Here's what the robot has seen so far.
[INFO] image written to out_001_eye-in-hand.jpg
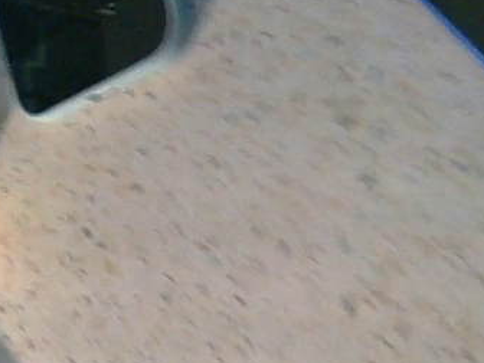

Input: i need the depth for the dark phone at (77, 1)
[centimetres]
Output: 19.4 centimeters
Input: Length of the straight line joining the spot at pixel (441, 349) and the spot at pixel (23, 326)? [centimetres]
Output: 15.8 centimeters
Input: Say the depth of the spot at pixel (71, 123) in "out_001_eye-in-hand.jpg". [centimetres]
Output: 20.7 centimeters
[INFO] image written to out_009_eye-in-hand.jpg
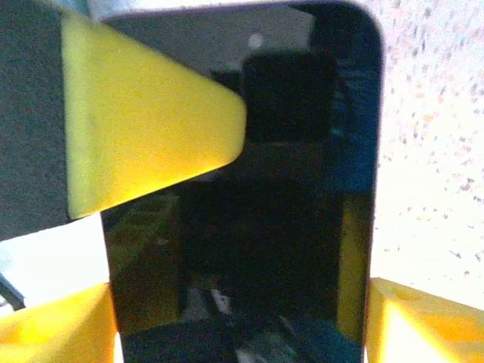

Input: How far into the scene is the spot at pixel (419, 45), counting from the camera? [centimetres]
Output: 14.4 centimeters
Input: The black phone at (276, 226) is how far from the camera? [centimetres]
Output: 8.1 centimeters
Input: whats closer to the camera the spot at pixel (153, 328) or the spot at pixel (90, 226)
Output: The spot at pixel (153, 328)
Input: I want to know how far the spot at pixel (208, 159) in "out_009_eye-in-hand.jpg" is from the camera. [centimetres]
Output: 7.1 centimeters
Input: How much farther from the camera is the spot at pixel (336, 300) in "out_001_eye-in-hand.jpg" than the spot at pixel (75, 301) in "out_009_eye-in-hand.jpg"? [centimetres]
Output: 8.8 centimeters
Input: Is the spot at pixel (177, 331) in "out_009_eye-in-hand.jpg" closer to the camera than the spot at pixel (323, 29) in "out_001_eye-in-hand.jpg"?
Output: Yes
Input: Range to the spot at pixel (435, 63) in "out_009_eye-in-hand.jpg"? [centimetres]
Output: 14.1 centimeters
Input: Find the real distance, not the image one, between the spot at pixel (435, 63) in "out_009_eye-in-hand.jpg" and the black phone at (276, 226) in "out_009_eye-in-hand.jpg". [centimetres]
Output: 11.6 centimeters
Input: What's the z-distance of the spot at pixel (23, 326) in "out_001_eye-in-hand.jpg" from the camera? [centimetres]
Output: 21.9 centimeters
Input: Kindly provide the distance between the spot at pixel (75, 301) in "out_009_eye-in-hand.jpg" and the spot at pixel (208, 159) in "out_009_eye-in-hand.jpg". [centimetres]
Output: 4.9 centimeters
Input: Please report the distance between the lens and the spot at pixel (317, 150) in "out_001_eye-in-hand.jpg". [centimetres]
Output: 16.9 centimeters
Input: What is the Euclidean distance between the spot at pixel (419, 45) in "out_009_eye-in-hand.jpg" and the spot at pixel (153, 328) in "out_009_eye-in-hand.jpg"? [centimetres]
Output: 15.5 centimeters
